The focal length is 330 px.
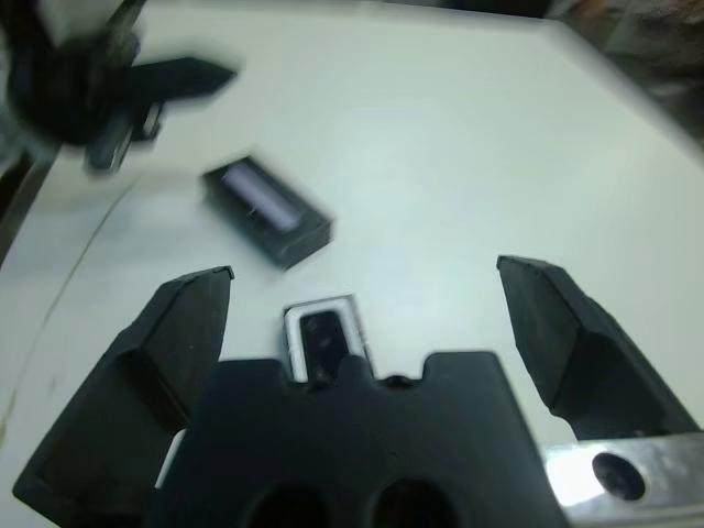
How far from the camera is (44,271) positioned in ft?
0.770

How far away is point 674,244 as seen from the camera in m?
0.347

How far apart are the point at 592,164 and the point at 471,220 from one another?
227 millimetres

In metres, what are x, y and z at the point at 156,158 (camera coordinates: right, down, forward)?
(-0.203, -0.121, 0.319)

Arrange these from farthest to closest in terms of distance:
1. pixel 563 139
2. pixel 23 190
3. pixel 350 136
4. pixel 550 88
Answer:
pixel 550 88, pixel 563 139, pixel 350 136, pixel 23 190

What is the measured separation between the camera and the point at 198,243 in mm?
268

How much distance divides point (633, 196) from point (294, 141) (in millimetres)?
407

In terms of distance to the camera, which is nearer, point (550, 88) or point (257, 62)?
point (257, 62)

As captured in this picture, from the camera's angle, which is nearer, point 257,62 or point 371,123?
point 371,123

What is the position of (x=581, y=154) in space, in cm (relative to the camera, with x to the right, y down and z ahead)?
(28.8, -16.9, 42.9)

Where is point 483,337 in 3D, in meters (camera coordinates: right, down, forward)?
(0.093, 0.042, 0.252)

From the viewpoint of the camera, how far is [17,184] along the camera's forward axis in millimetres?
277

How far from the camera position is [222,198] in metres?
0.270

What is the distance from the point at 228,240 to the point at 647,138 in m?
0.611

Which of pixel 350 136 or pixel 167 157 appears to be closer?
pixel 167 157

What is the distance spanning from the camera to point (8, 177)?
0.279 m

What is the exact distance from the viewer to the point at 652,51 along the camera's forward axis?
2868 mm

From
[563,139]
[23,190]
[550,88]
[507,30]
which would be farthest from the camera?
[507,30]

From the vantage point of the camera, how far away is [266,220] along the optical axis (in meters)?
0.258

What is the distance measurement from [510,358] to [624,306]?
0.133m

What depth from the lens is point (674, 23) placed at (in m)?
2.686

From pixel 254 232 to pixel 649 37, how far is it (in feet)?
14.002

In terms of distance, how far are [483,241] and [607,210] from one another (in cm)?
17.3
